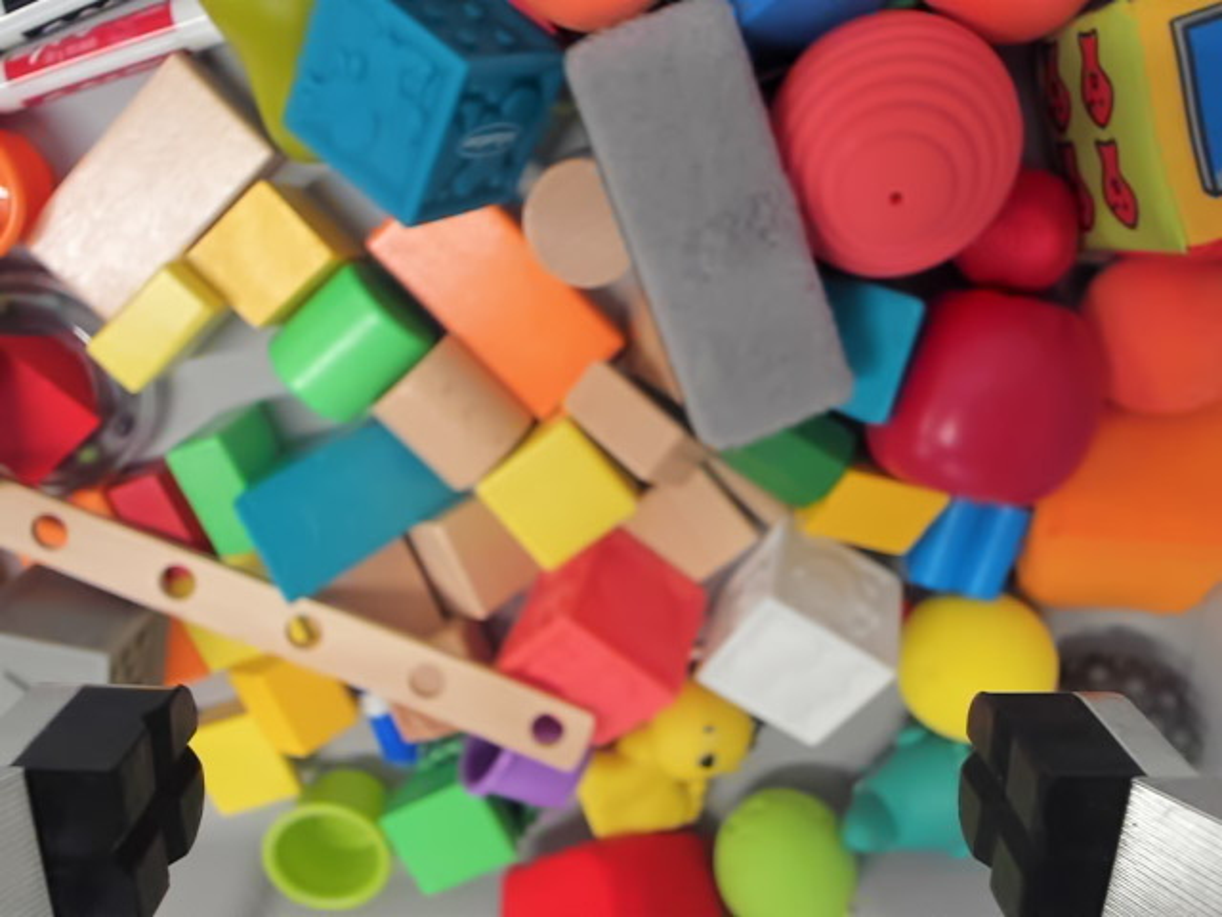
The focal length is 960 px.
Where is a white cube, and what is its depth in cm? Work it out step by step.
Position in the image: (804, 629)
Edge pixels: (760, 719), (855, 551)
Size in pixels = sqrt((855 - 760)^2 + (719 - 551)^2) = 193 px
Actual size: about 7.5 cm
Distance from the camera = focal length * actual size / size in pixels = 960 * 7.5 / 193 = 37.3 cm
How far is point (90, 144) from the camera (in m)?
0.35
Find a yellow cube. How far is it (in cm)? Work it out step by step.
Position in the image: (558, 491)
Edge pixels: (514, 534), (604, 454)
Size in pixels = sqrt((604 - 514)^2 + (534 - 454)^2) = 120 px
Actual size: about 4.6 cm
Distance from the camera = focal length * actual size / size in pixels = 960 * 4.6 / 120 = 36.8 cm
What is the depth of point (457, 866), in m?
0.42
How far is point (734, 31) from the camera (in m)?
0.29
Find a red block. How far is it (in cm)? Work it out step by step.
Position in the image: (604, 631)
Edge pixels: (562, 697), (663, 563)
Size in pixels = sqrt((663 - 562)^2 + (697 - 563)^2) = 168 px
Actual size: about 6.5 cm
Distance from the camera = focal length * actual size / size in pixels = 960 * 6.5 / 168 = 37.1 cm
